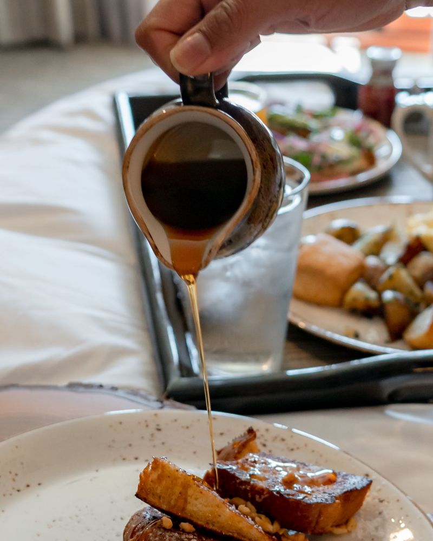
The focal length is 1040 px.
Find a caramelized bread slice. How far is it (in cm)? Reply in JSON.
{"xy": [292, 490], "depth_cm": 53.7}
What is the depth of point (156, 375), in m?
0.69
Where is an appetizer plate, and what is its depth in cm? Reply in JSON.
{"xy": [368, 176], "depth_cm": 96.0}
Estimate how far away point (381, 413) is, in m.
0.65
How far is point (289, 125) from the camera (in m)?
1.05
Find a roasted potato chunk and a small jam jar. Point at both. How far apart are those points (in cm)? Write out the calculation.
Roasted potato chunk: pixel (396, 312), depth ≈ 73.4 cm
Small jam jar: pixel (380, 85), depth ≈ 106.6 cm
Offset in the image plane ≈ 22.3 cm
Depth offset = 106.6 - 73.4 = 33.2 cm
Total distance = √(offset in the image plane² + depth offset²) = √(22.3² + 33.2²) = 40.0 cm
